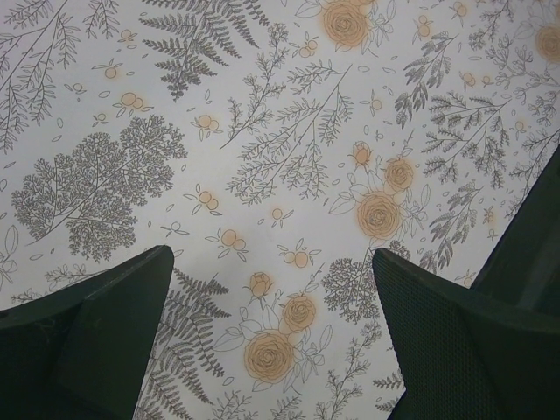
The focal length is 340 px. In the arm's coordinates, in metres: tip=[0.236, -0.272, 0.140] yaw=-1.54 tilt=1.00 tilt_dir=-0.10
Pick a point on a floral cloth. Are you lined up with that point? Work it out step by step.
Floral cloth: pixel (275, 139)
Going straight down, the gripper lands at: (239, 252)
Gap right in the image ≈ 0.027 m
Gap up in the image ≈ 0.092 m
Image right, in the arm's axes = (cos(yaw), sin(yaw)) = (cos(-1.54), sin(-1.54)) = (0.031, -1.000)
Image up, in the arm's axes = (-sin(yaw), cos(yaw)) = (1.000, 0.031)
Move = gap right × image right + gap up × image up = 0.027 × (0.031, -1.000) + 0.092 × (1.000, 0.031) = (0.093, -0.024) m
Goal = tip + move = (0.236, -0.272) + (0.093, -0.024) = (0.329, -0.296) m
Distance to move = √(0.093² + (-0.024)²) = 0.096 m
Lined up (within 0.02 m)? 0.096 ≥ 0.02, so no
